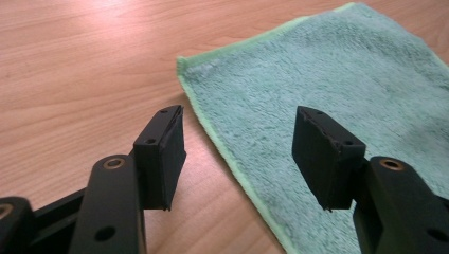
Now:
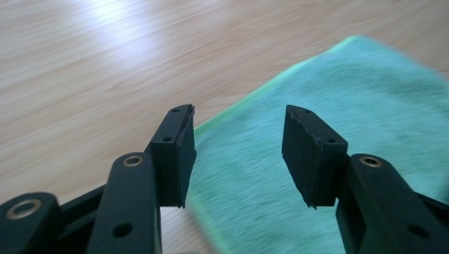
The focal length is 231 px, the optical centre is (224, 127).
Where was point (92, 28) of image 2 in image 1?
out of view
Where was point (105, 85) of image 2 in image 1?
[112, 11]
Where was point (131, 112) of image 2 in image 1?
[141, 40]
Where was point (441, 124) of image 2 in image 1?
[425, 84]
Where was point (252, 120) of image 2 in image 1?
[260, 60]
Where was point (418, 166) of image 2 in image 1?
[405, 115]
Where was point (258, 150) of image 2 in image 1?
[266, 87]
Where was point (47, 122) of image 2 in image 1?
[50, 38]
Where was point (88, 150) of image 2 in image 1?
[96, 69]
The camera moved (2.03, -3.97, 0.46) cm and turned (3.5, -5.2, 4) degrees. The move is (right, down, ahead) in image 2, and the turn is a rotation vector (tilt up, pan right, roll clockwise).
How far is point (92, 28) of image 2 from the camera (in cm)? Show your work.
Same point in image 1: out of view, so can't triangulate
Depth ≈ 22.5 cm
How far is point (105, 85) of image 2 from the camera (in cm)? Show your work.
Same point in image 1: (112, 11)
Lens distortion: small
With the camera's turn undone = (112, 11) rotated by (-3.5, 5.2, -4) degrees = (133, 39)
Shift in y = 39 − 85 = -46 px
Pixels from centre = 39 − 127 = -88 px
Depth = (focal length × move down − pixels from centre × move ahead) ÷ shift = (231 × (-3.97) − (-88) × 0.46) ÷ (-46) = (-917.07 − (-40.48)) ÷ (-46) = -876.59 ÷ (-46) = 19.1 cm
